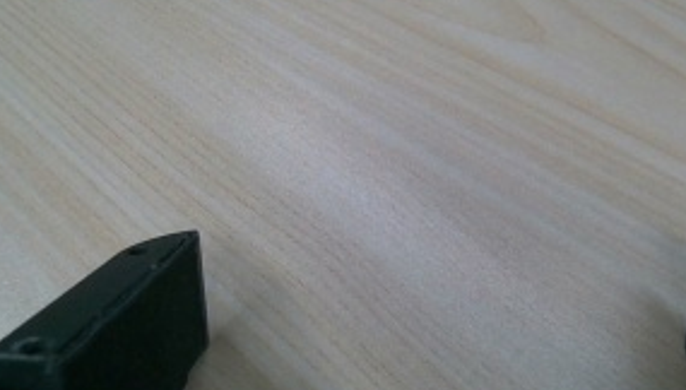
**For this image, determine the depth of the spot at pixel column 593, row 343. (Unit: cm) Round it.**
9

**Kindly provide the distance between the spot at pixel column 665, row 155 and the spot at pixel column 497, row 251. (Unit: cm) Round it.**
5

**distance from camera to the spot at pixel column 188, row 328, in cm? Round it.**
8

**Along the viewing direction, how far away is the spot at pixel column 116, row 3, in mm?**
150

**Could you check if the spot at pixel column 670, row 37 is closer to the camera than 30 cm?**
yes

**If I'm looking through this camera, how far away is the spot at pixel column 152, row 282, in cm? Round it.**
7

